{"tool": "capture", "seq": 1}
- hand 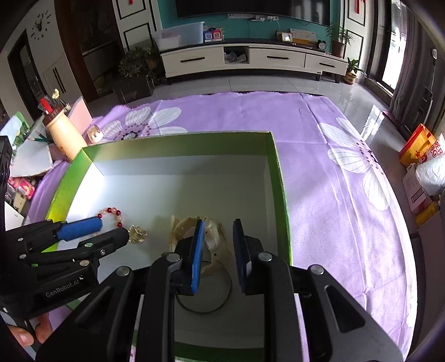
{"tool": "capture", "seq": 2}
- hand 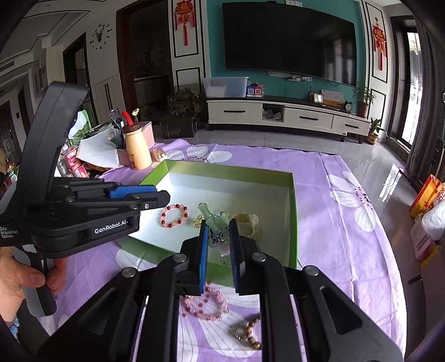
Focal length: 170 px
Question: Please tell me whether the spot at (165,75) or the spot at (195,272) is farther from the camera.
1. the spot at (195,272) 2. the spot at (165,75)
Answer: 2. the spot at (165,75)

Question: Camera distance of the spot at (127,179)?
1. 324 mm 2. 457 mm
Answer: 2. 457 mm

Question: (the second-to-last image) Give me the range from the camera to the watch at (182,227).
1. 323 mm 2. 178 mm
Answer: 2. 178 mm

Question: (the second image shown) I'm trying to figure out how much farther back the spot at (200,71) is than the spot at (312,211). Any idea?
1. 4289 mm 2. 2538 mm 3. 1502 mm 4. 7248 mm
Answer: 3. 1502 mm

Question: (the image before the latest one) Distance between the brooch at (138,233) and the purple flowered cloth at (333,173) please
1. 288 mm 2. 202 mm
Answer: 1. 288 mm

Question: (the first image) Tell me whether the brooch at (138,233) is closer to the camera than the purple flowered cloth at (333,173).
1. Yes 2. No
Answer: 1. Yes

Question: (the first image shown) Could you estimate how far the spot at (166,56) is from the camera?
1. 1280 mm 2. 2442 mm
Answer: 1. 1280 mm

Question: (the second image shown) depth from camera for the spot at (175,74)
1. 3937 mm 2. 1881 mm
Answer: 2. 1881 mm

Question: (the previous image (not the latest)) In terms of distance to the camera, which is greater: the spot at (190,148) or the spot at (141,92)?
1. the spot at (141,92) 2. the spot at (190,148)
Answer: 1. the spot at (141,92)

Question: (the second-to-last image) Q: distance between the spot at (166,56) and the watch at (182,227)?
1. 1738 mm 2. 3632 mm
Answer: 1. 1738 mm

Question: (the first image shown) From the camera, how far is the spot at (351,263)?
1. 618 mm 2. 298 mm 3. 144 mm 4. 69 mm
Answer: 3. 144 mm

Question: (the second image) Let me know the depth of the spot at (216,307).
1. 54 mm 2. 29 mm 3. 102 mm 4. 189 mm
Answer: 4. 189 mm

